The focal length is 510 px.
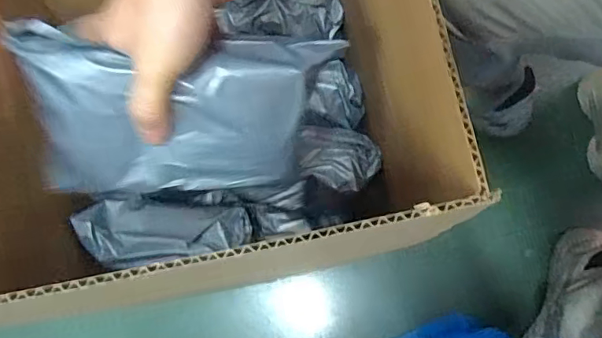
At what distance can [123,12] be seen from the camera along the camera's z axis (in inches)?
12.09

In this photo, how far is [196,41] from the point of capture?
0.992 ft

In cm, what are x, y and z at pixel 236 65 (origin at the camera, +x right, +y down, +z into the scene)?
(-4.2, -6.7, 33.2)

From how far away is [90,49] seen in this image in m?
0.31

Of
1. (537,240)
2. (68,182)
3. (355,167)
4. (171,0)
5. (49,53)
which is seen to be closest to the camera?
(171,0)

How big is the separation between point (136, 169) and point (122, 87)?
0.06 metres

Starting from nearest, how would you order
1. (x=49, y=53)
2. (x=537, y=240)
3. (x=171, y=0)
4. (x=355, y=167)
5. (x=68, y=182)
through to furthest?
1. (x=171, y=0)
2. (x=49, y=53)
3. (x=68, y=182)
4. (x=355, y=167)
5. (x=537, y=240)

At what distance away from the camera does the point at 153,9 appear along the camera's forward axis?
28.6cm

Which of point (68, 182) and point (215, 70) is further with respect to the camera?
point (68, 182)

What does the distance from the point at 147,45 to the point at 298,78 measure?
3.90 inches

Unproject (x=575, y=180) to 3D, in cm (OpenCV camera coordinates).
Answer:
(40.4, 1.7, 74.6)

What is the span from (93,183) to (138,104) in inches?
3.63

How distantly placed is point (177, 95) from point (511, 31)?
240 millimetres

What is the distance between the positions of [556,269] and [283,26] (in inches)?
19.39

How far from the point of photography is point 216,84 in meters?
0.33

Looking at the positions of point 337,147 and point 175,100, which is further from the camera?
point 337,147

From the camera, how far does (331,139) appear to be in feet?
1.80

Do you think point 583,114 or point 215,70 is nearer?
point 215,70

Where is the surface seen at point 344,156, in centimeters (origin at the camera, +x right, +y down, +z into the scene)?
(4.6, -1.3, 53.7)

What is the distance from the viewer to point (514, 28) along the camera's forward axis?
0.37m

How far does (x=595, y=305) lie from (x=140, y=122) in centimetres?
53.5

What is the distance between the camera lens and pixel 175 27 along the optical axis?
29.1cm

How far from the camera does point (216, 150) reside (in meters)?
0.35
